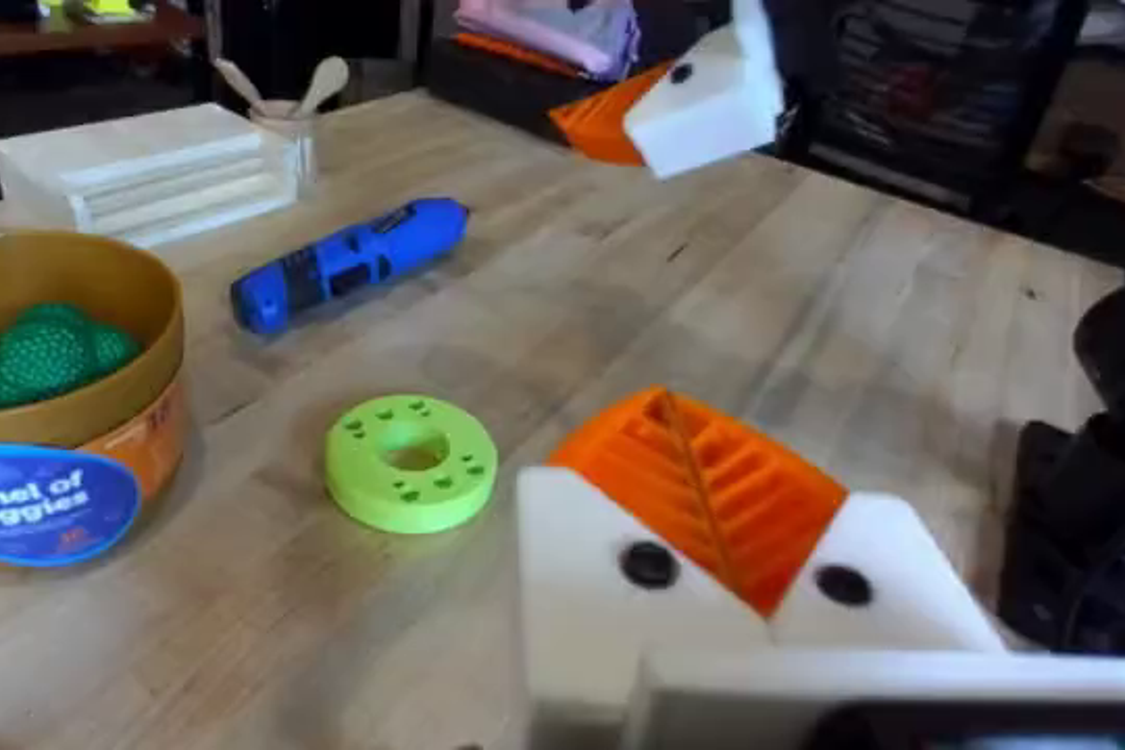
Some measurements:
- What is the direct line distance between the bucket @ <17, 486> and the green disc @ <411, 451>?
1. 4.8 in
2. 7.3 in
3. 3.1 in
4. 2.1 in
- 2.
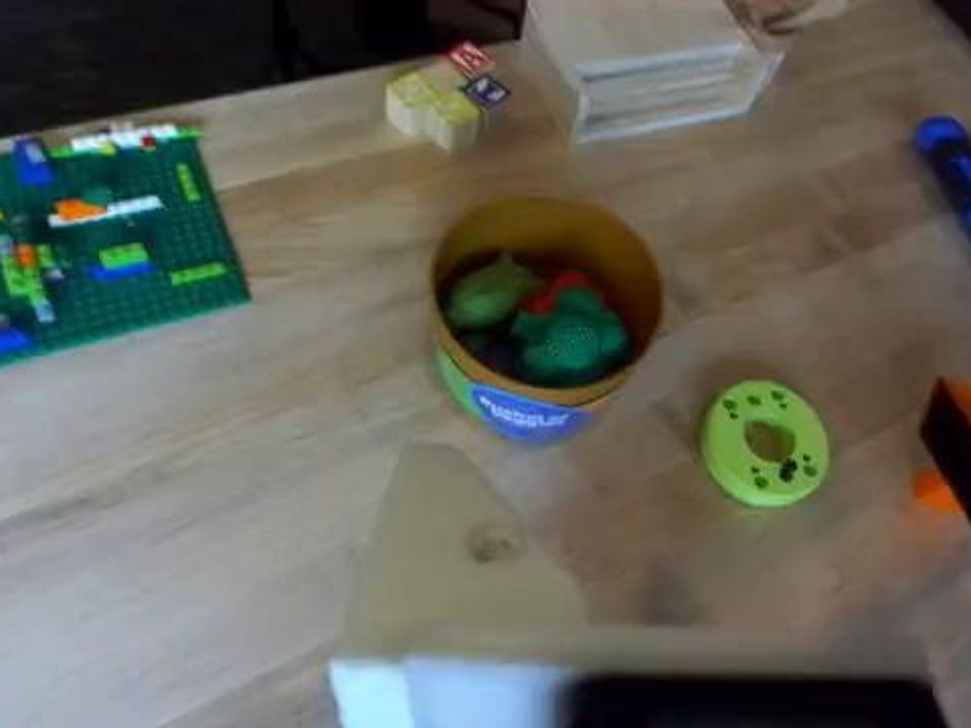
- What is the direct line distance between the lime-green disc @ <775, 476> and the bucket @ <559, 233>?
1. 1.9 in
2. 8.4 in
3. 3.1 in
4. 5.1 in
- 2.
